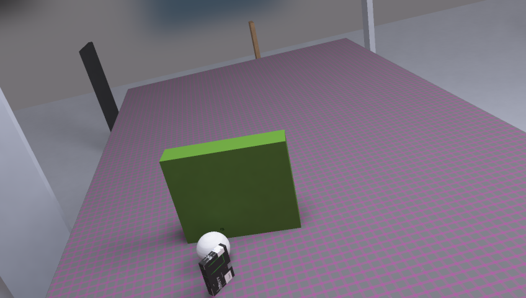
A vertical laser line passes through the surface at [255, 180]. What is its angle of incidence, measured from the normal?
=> 90°
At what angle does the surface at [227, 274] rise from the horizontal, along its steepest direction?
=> 90°
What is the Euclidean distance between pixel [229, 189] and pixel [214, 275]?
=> 14.7cm
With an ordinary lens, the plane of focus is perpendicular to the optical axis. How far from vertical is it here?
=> 27°
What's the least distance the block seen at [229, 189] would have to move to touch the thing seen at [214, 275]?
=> 9.0cm
